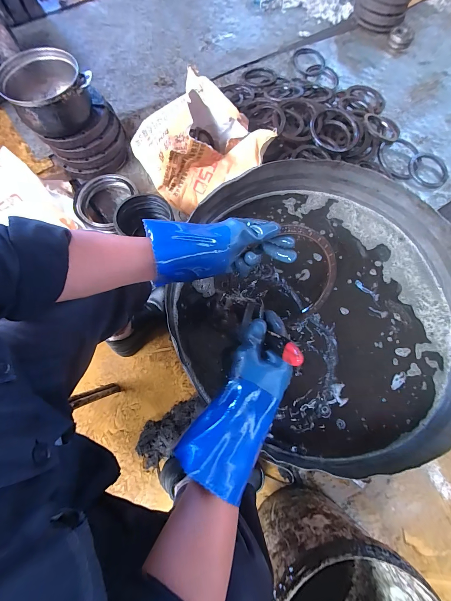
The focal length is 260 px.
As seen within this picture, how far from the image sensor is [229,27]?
43.19 inches

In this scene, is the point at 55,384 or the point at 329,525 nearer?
the point at 55,384

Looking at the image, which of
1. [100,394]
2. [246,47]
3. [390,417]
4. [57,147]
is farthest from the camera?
[246,47]

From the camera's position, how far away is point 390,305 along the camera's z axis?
0.52 meters

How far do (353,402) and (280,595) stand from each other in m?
0.30

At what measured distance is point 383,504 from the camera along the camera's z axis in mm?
676

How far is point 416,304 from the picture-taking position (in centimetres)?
52.3

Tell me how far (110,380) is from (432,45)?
1743mm

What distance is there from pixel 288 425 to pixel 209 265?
1.021 ft

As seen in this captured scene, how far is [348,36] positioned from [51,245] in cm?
143.6

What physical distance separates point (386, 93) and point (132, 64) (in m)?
1.01

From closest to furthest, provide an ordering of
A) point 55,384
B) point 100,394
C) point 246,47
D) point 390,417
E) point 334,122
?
point 55,384
point 390,417
point 100,394
point 334,122
point 246,47

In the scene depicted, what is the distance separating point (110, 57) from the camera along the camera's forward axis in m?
1.04

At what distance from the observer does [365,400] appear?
47.1cm

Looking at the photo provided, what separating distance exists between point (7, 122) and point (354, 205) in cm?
122.2

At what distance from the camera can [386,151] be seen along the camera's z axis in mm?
951

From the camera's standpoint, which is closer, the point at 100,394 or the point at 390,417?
the point at 390,417

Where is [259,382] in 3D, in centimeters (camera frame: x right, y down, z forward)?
(4.2, 10.0, 32.2)

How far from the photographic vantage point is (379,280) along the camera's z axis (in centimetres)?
53.4

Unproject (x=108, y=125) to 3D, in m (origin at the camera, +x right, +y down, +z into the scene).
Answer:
(-0.358, -0.539, 0.792)

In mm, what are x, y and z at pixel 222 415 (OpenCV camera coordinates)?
(-3, 133, 306)

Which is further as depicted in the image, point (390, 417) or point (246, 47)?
point (246, 47)

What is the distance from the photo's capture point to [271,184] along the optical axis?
1.812 feet
